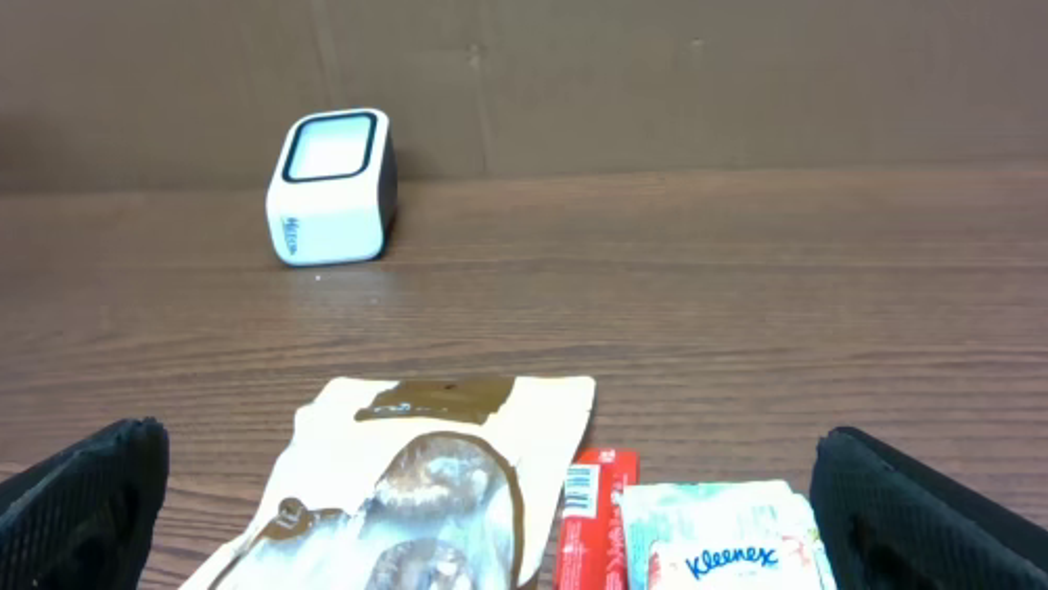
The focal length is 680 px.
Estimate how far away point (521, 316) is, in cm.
44.4
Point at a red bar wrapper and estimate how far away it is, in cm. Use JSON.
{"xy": [593, 557], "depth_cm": 27.0}
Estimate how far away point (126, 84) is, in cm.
71.3
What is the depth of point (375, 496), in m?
0.293
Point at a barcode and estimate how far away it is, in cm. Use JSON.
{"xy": [584, 473], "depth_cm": 30.9}
